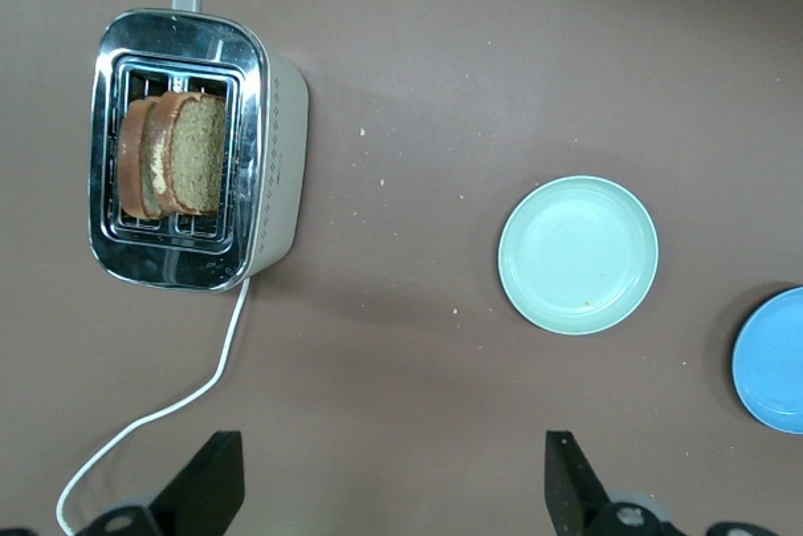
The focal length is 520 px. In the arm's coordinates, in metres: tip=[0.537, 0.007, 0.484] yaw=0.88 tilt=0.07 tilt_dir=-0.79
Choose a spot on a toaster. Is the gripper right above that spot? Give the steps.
Toaster: pixel (154, 52)
Where the gripper would land: (423, 235)
Error right in the image ~ -0.224 m
Error up in the image ~ 0.190 m
Image right, in the arm's axes = (cos(yaw), sin(yaw)) = (cos(0.88), sin(0.88)) = (0.637, 0.771)
Image up, in the arm's axes = (-sin(yaw), cos(yaw)) = (-0.771, 0.637)
Move = error right * image right + error up * image up = -0.224 * (0.637, 0.771) + 0.190 * (-0.771, 0.637) = (-0.289, -0.052) m
Goal = tip + move = (0.537, 0.007) + (-0.289, -0.052) = (0.248, -0.045) m
Length of the move = sqrt((-0.289)**2 + (-0.052)**2) = 0.294 m
Lined up (within 0.02 m)? 0.294 >= 0.02, so no
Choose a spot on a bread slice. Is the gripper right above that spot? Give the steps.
Bread slice: pixel (190, 121)
Where the gripper would land: (423, 235)
Error right in the image ~ -0.190 m
Error up in the image ~ 0.129 m
Image right, in the arm's axes = (cos(yaw), sin(yaw)) = (cos(0.88), sin(0.88)) = (0.637, 0.771)
Image up, in the arm's axes = (-sin(yaw), cos(yaw)) = (-0.771, 0.637)
Move = error right * image right + error up * image up = -0.190 * (0.637, 0.771) + 0.129 * (-0.771, 0.637) = (-0.220, -0.064) m
Goal = tip + move = (0.537, 0.007) + (-0.220, -0.064) = (0.317, -0.057) m
Length of the move = sqrt((-0.220)**2 + (-0.064)**2) = 0.229 m
Lined up (within 0.02 m)? 0.229 >= 0.02, so no
